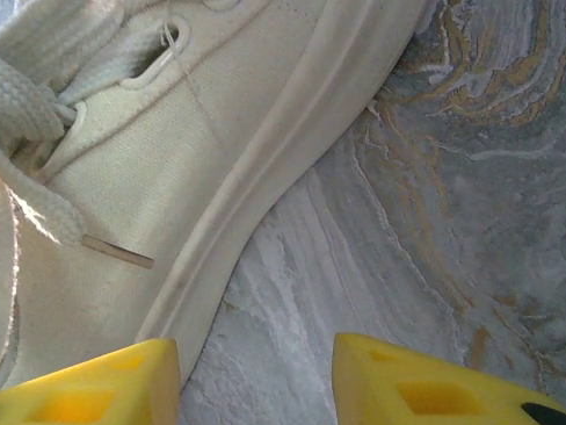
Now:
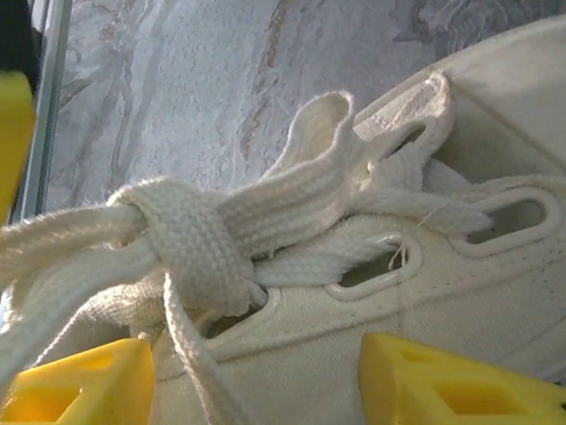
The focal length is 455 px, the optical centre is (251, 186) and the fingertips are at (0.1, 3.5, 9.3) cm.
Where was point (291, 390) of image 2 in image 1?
[126, 177]
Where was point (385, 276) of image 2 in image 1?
[165, 56]
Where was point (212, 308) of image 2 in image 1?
[32, 141]
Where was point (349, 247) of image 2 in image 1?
[128, 44]
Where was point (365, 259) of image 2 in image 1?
[145, 48]
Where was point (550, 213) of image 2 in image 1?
out of view
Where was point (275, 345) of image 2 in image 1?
[93, 143]
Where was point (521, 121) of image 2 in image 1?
out of view
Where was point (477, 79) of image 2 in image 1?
out of view
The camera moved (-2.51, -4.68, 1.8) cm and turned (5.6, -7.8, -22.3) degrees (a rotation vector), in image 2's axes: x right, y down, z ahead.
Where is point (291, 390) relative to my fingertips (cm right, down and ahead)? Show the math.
Match in image 1: (126, 177)
Lens distortion: small
Without the rotation = (126, 177) rotated by (-5.6, 7.8, 22.3) degrees = (193, 186)
Disparity in y = 186 - 390 = -204 px
Pixels from centre = 186 - 186 = 0 px
Depth = (focal length * move down - pixels from centre * move ahead) / disparity = (455 * (-4.68) - 0 * 1.8) / (-204) = (-2129.4 - 0) / (-204) = -2129.4 / (-204) = 10.4 cm
Right of the camera = (x - centre x) * depth / focal length = (291 - 251) * 10.4 / 455 = 0.9 cm
Down from the camera = (y - centre y) * depth / focal length = (390 - 186) * 10.4 / 455 = 4.7 cm
Offset = (right, down, depth) - fingertips = (0.9, 4.7, 10.4) - (0.1, 3.5, 9.3) = (0.8, 1.2, 1.1) cm
If I closed now, would that point be between the fingertips? maybe
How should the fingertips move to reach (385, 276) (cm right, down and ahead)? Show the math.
Match in image 1: (165, 56)
Lens distortion: small
Without the rotation = (165, 56) rotated by (-5.6, 7.8, 22.3) degrees = (273, 93)
Disparity in y = 93 - 276 = -183 px
Pixels from centre = 93 - 186 = -93 px
Depth = (focal length * move down - pixels from centre * move ahead) / disparity = (455 * (-4.68) - (-93) * 1.8) / (-183) = (-2129.4 - (-167.4)) / (-183) = -1962 / (-183) = 10.7 cm
Right of the camera = (x - centre x) * depth / focal length = (385 - 251) * 10.7 / 455 = 3.2 cm
Down from the camera = (y - centre y) * depth / focal length = (276 - 186) * 10.7 / 455 = 2.1 cm
Offset = (right, down, depth) - fingertips = (3.2, 2.1, 10.7) - (0.1, 3.5, 9.3) = (3.1, -1.4, 1.4) cm
If I closed now, would that point be between the fingertips? no
